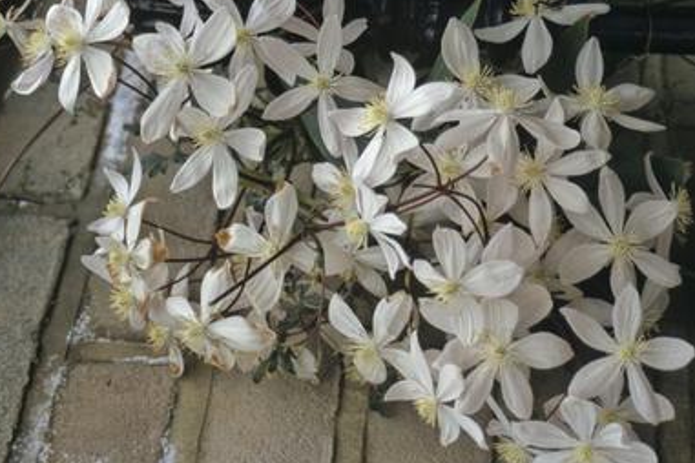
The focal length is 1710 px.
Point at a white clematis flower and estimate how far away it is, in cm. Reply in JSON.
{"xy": [321, 86], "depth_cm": 75.2}
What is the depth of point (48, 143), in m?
0.95
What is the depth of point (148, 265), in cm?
75.9
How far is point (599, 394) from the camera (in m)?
0.73
